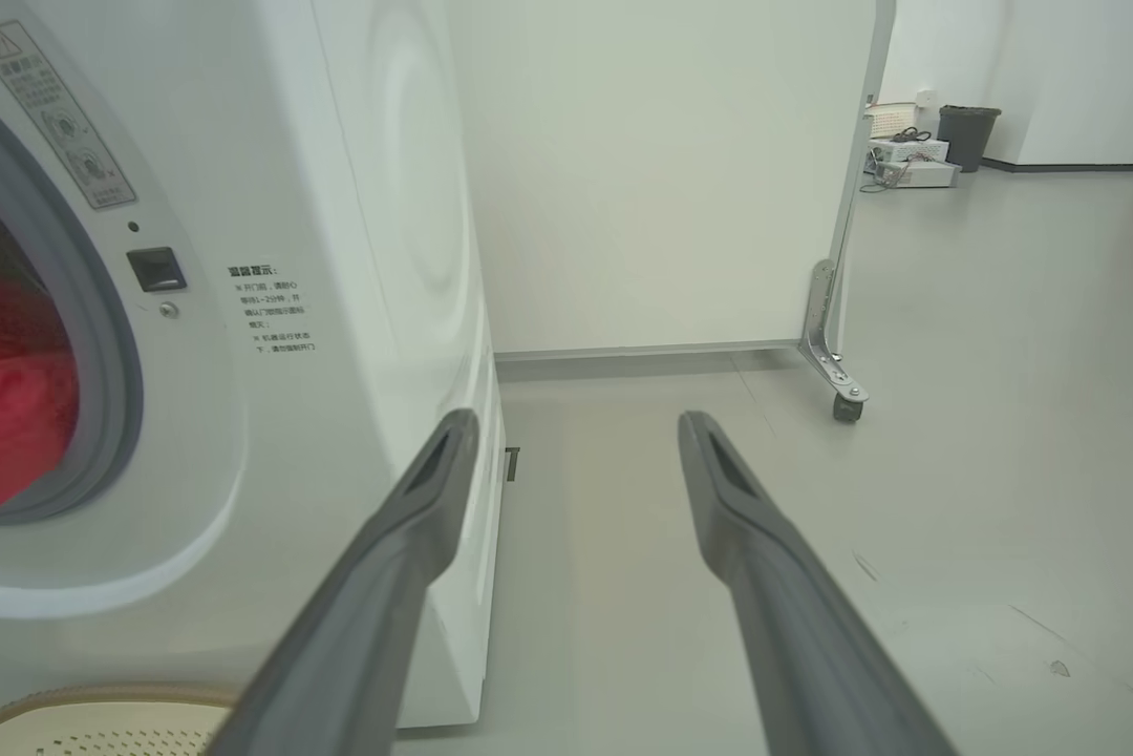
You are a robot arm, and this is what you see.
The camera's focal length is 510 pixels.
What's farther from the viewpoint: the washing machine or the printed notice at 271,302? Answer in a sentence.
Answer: Between the printed notice at 271,302 and the washing machine, the one that lies farther from the camera is the printed notice.
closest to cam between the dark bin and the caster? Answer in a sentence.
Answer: The nearer to the camera, of the dark bin and the caster, is the caster.
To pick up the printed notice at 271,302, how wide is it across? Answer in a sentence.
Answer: The printed notice at 271,302 is approximately 3.4 centimeters in width.
